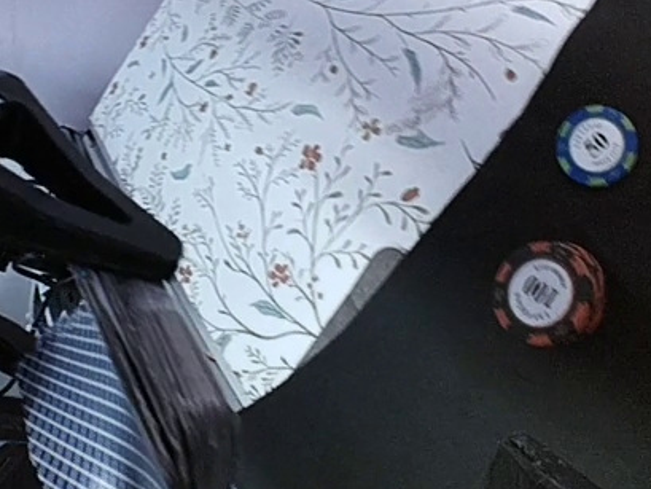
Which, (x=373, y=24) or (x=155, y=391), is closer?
(x=155, y=391)

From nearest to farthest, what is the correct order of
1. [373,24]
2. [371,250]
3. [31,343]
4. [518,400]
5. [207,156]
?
[31,343], [518,400], [371,250], [373,24], [207,156]

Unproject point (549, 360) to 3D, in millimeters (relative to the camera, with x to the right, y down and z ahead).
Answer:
(97, 51, 219)

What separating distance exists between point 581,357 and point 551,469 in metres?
0.145

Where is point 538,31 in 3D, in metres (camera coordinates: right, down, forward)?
(0.118, -0.112, 0.263)

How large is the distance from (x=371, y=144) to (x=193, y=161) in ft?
0.566

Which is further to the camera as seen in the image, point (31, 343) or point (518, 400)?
point (518, 400)

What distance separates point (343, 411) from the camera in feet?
0.885

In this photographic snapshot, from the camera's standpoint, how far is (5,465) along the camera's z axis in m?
0.083

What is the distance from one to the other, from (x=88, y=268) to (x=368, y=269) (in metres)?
0.196

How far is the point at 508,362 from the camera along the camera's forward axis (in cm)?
23.0

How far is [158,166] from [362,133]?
0.214 metres

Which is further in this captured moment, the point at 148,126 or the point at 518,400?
the point at 148,126

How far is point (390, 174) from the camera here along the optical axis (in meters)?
0.302

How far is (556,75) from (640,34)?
5.0cm

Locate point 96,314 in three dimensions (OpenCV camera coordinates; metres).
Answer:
(-0.047, 0.015, 0.104)

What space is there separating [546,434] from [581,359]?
3.4cm

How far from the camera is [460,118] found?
0.282 metres

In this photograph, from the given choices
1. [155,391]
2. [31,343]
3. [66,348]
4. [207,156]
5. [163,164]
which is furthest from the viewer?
[163,164]

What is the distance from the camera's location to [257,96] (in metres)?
0.396

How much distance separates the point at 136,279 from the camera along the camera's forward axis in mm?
116

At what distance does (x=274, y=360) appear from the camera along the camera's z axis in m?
0.315

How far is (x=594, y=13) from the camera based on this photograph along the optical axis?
0.790 feet
